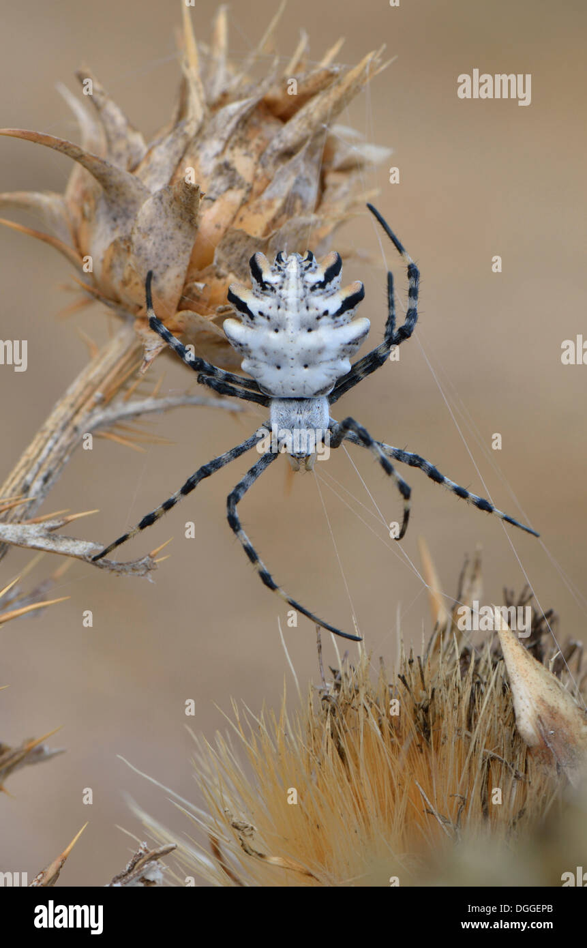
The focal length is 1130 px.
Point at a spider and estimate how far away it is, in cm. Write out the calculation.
Pixel: (300, 378)
Opposite edges: (281, 598), (369, 204)
Size in pixels = √((369 - 281)² + (598 - 204)²) = 404 px
Actual size ≈ 4.1 cm
Depth = focal length · actual size / size in pixels = 1130 · 4.1 / 404 = 11.5 cm
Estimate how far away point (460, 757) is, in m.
0.106
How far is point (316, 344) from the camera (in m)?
0.113
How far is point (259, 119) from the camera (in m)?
0.113
